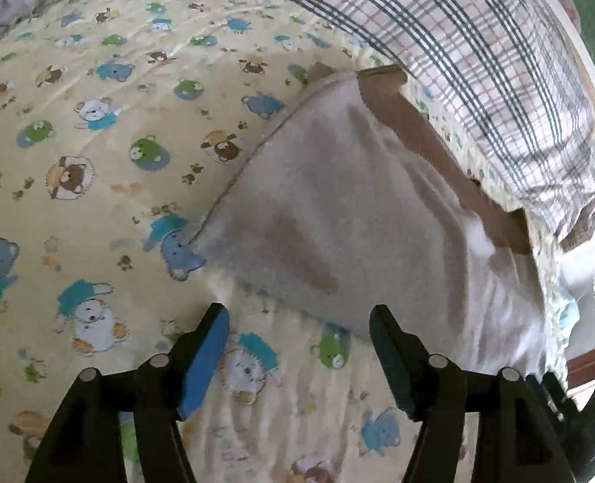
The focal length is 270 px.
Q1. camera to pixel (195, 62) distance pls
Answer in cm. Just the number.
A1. 18.3

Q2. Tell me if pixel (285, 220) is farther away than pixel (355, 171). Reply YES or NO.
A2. NO

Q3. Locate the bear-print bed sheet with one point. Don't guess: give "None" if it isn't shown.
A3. (88, 165)

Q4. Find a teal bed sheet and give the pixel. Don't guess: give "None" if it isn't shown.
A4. None

